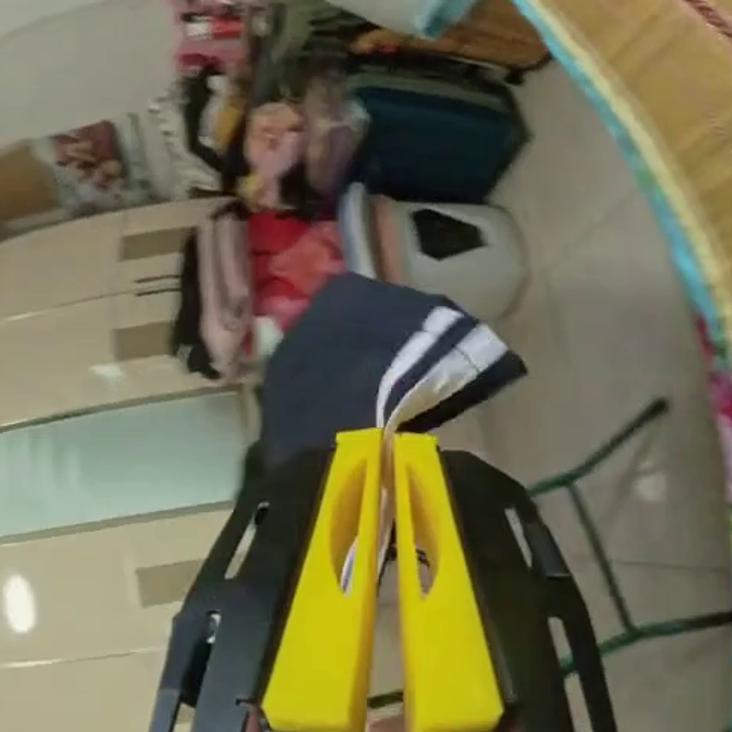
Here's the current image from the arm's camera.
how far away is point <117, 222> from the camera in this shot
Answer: about 1.634 m
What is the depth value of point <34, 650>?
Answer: about 1.059 m
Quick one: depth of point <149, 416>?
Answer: about 1.490 m
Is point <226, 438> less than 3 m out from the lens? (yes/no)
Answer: yes
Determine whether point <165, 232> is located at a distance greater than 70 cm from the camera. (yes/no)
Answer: yes
